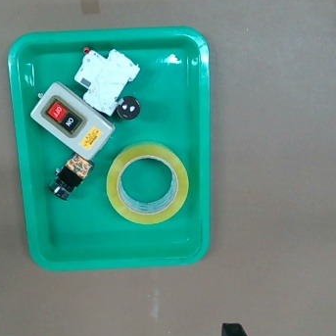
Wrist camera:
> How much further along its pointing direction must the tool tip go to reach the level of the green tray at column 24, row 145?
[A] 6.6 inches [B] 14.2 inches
B
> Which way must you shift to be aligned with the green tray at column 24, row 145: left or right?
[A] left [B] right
A
